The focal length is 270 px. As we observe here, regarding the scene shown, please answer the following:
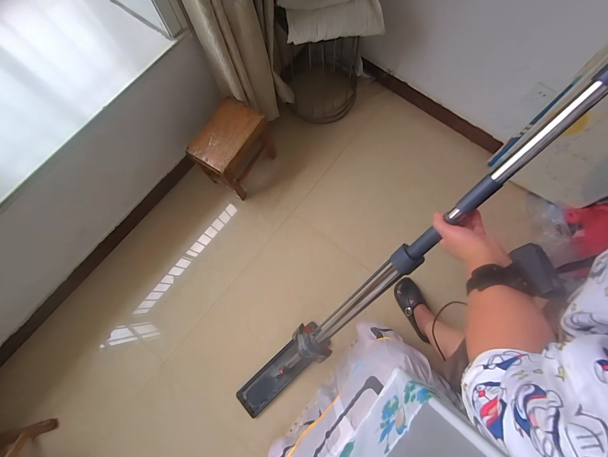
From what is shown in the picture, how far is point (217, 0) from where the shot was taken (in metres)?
0.69

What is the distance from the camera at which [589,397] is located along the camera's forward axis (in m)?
0.14

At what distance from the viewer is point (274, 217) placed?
1218 mm

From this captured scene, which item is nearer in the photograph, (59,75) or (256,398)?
(256,398)

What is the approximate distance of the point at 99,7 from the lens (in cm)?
111.9

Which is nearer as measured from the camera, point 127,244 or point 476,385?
point 476,385

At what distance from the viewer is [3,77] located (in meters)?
1.14

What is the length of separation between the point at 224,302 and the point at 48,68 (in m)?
1.32

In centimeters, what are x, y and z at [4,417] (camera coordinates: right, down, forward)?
(-115.2, 72.7, 104.3)

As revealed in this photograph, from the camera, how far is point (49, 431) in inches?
41.31

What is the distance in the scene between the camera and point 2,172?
1.25 m

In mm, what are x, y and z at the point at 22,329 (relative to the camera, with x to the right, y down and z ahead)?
(-1128, 405, 1090)

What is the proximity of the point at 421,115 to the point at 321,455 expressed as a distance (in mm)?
1364

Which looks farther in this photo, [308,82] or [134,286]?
[134,286]

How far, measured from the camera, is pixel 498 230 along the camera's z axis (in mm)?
1227

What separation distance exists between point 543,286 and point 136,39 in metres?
1.73

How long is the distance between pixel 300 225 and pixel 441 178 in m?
0.69

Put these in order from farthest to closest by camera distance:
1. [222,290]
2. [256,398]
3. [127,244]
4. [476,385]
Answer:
[127,244] → [222,290] → [256,398] → [476,385]

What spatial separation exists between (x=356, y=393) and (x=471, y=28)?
1207mm

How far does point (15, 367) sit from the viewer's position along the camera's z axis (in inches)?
42.89

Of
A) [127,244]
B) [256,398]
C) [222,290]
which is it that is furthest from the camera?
[127,244]

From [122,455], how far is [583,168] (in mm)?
2047

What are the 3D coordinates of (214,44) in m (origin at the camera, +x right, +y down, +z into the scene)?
(-0.261, -0.536, 0.791)
